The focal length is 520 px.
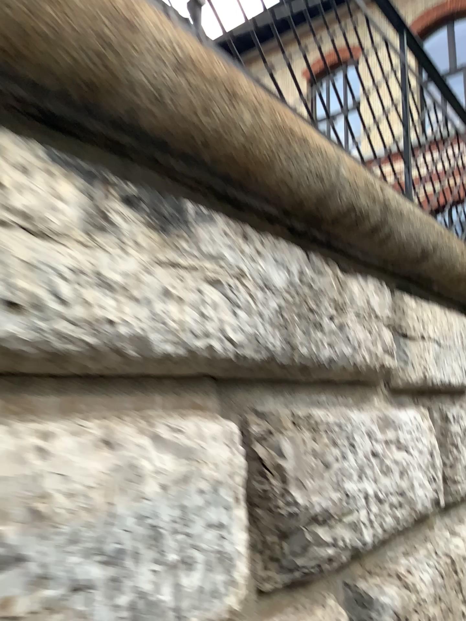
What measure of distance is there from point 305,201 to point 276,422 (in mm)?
522

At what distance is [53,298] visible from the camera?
71cm

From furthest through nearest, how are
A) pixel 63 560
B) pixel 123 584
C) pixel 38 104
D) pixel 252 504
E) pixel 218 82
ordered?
pixel 252 504 > pixel 218 82 > pixel 38 104 > pixel 123 584 > pixel 63 560

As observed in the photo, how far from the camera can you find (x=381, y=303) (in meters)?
1.61

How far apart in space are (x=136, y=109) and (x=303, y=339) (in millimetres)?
644

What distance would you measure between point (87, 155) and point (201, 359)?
413 millimetres

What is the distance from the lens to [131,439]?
780 millimetres

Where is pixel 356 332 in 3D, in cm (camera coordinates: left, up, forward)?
(-35, -8, 143)

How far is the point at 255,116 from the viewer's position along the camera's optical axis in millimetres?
990

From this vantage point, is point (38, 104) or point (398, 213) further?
point (398, 213)

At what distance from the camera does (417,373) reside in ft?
5.72

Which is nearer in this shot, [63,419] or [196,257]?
[63,419]

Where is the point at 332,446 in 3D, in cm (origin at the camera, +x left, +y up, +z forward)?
(-25, -35, 126)

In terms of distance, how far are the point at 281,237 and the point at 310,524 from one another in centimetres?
69

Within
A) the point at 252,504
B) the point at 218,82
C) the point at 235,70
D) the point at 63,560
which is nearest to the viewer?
the point at 63,560

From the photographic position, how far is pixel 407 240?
1.65 meters

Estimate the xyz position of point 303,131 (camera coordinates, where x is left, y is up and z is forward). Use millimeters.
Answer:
(-154, 372, 1111)

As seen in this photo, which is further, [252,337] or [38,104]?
[252,337]

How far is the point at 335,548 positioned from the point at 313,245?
0.77 meters

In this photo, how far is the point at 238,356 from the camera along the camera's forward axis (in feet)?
3.35

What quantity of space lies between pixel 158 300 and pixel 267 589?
2.18ft

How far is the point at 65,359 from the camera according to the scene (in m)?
0.76

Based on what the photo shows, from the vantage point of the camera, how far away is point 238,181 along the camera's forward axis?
3.70 ft
